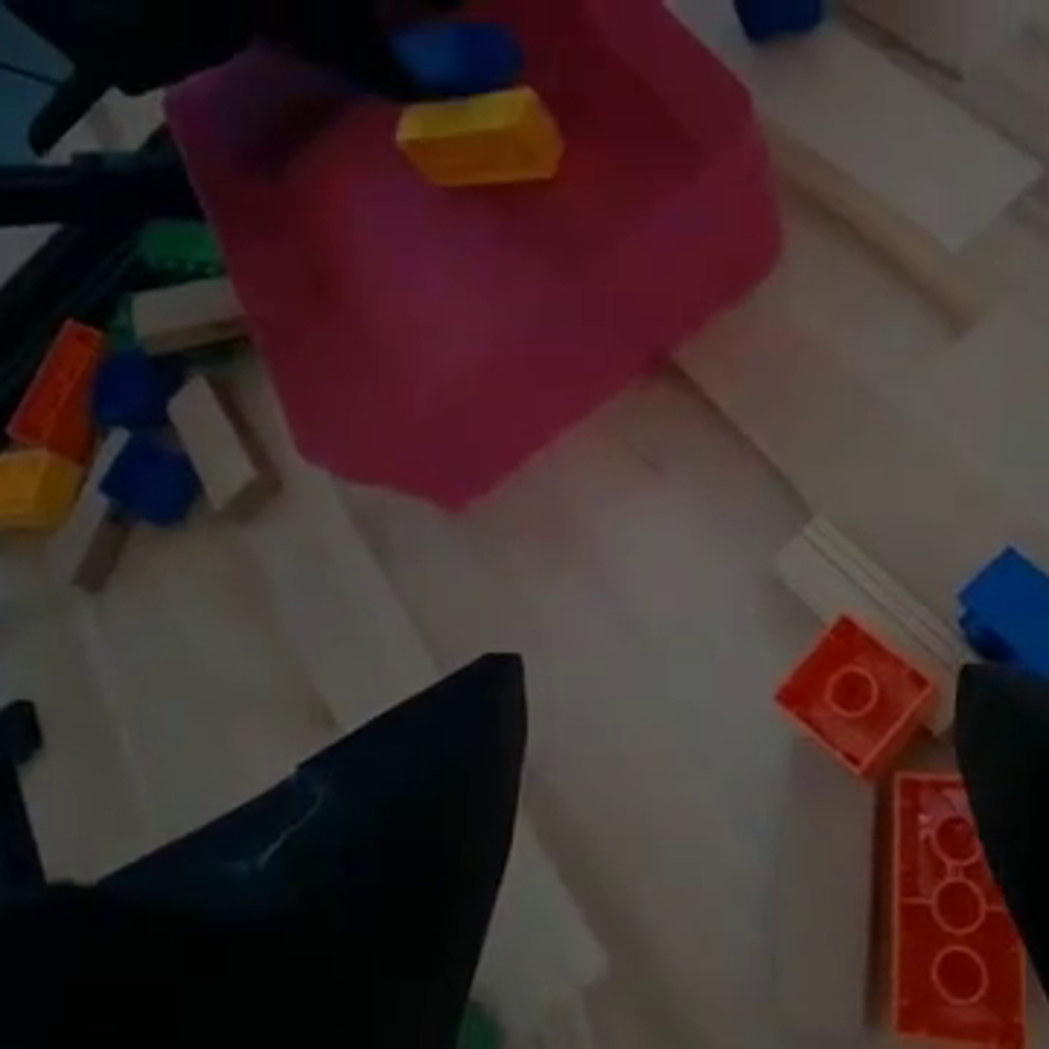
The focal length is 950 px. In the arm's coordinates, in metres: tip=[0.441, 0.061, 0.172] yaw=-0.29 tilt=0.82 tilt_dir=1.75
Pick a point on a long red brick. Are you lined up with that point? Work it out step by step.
Long red brick: pixel (960, 901)
Where the gripper would land if lowered straight down: (984, 799)
Gap right in the image ≈ -0.006 m
Gap up in the image ≈ -0.027 m
Image right, in the arm's axes = (cos(yaw), sin(yaw)) = (cos(-0.29), sin(-0.29)) = (0.958, -0.286)
Image up, in the arm's axes = (-sin(yaw), cos(yaw)) = (0.286, 0.958)
Move = gap right · image right + gap up · image up = -0.006 · (0.958, -0.286) + (-0.027) · (0.286, 0.958) = (-0.013, -0.024) m
Goal = tip + move = (0.441, 0.061) + (-0.013, -0.024) = (0.428, 0.037) m
Distance to move = √((-0.013)² + (-0.024)²) = 0.027 m
Lined up (within 0.02 m)? 0.027 ≥ 0.02, so no
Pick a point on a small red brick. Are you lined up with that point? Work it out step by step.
Small red brick: pixel (861, 703)
Where the gripper would land if lowered straight down: (984, 799)
Gap right in the image ≈ -0.023 m
Gap up in the image ≈ 0.022 m
Image right, in the arm's axes = (cos(yaw), sin(yaw)) = (cos(-0.29), sin(-0.29)) = (0.958, -0.286)
Image up, in the arm's axes = (-sin(yaw), cos(yaw)) = (0.286, 0.958)
Move = gap right · image right + gap up · image up = -0.023 · (0.958, -0.286) + 0.022 · (0.286, 0.958) = (-0.016, 0.028) m
Goal = tip + move = (0.441, 0.061) + (-0.016, 0.028) = (0.425, 0.089) m
Distance to move = √((-0.016)² + 0.028²) = 0.032 m
Lined up (within 0.02 m)? 0.032 ≥ 0.02, so no
